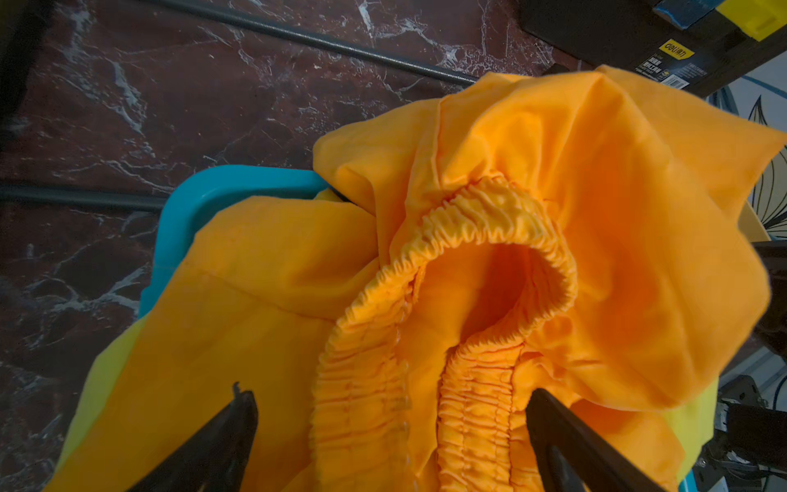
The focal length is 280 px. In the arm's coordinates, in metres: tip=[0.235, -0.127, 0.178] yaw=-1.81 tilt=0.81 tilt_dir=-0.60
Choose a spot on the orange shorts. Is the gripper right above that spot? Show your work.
Orange shorts: pixel (595, 213)
Where the gripper would land: (328, 357)
Error right in the picture ~ 0.084 m
Error up in the picture ~ 0.066 m
Picture right, in the arm's axes = (cos(yaw), sin(yaw)) = (cos(-1.81), sin(-1.81)) = (-0.237, -0.972)
Picture up, in the arm's axes = (-sin(yaw), cos(yaw)) = (0.972, -0.237)
Move = error right * picture right + error up * picture up = 0.084 * (-0.237, -0.972) + 0.066 * (0.972, -0.237) = (0.044, -0.097) m
New position = tip + move = (0.235, -0.127) + (0.044, -0.097) = (0.279, -0.224) m
Length of the move = sqrt(0.044**2 + (-0.097)**2) = 0.107 m
Lined up (within 0.02 m)? 0.107 >= 0.02, so no
